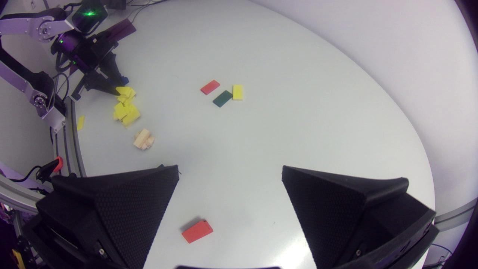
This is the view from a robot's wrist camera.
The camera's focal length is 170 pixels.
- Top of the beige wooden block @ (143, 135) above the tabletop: 18 mm
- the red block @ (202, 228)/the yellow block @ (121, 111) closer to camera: the red block
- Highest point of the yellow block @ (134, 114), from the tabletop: 17 mm
